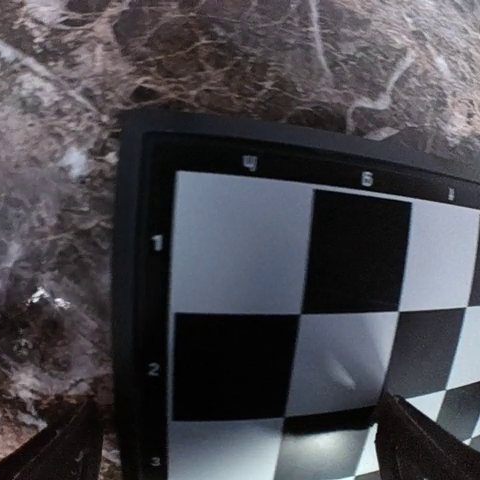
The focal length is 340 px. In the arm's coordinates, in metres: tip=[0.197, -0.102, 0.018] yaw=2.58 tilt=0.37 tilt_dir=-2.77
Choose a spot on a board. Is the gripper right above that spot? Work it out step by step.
Board: pixel (307, 282)
Spot straight below the gripper: (239, 423)
Offset right in the picture ≈ 0.017 m
Offset up in the picture ≈ 0.045 m
Picture right, in the arm's axes = (cos(yaw), sin(yaw)) = (cos(2.58), sin(2.58)) = (-0.846, 0.533)
Picture up, in the arm's axes = (-sin(yaw), cos(yaw)) = (-0.533, -0.846)
Move = offset right × picture right + offset up × picture up = 0.017 × (-0.846, 0.533) + 0.045 × (-0.533, -0.846) = (-0.038, -0.029) m
Goal = tip + move = (0.197, -0.102) + (-0.038, -0.029) = (0.159, -0.131) m
Length of the move = √((-0.038)² + (-0.029)²) = 0.048 m
Lined up (within 0.02 m)? 0.048 ≥ 0.02, so no
